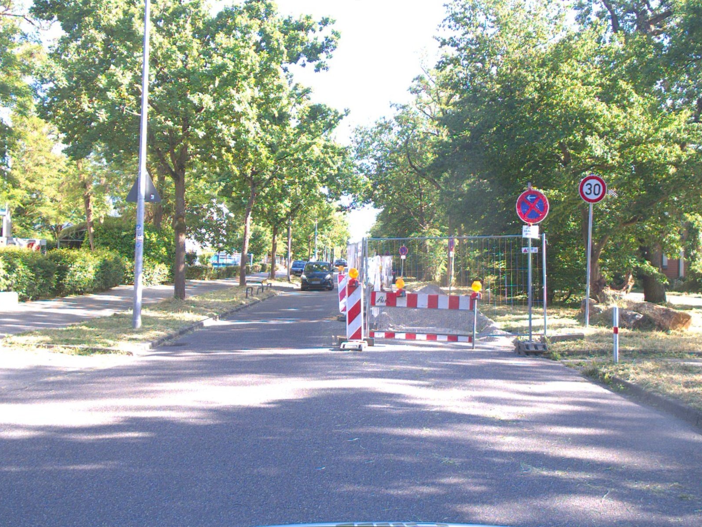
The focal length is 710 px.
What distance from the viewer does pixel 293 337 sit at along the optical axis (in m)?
15.3

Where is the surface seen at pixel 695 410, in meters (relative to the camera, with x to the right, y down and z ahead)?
(3.64, 1.48, 7.46)

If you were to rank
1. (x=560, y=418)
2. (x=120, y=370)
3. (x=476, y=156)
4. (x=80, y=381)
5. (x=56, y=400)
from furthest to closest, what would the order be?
(x=476, y=156), (x=120, y=370), (x=80, y=381), (x=56, y=400), (x=560, y=418)

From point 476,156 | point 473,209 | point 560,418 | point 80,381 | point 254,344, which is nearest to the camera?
point 560,418

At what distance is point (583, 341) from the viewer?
13039 mm

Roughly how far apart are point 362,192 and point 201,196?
12.6 metres

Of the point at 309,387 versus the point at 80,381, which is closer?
the point at 309,387

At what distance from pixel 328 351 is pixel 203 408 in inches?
205

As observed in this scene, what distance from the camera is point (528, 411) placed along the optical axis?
7.67 meters

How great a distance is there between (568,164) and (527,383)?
1363 centimetres

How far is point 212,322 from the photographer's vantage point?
19.4m

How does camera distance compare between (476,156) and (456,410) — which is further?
(476,156)

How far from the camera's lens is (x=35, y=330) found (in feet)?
49.8

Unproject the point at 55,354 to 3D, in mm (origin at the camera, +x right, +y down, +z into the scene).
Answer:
(-5137, 1502, 12346)

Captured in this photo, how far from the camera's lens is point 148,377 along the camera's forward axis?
9.98 metres

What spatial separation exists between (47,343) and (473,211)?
18.0 meters

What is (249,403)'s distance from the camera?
7.92 meters

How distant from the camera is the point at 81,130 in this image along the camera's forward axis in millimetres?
23006

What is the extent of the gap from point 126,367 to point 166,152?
50.1 feet

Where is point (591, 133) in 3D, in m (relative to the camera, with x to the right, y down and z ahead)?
(6.83, -3.51, 20.05)

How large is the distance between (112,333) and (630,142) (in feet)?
49.9

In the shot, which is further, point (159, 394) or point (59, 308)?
point (59, 308)

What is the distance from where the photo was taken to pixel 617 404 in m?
8.16
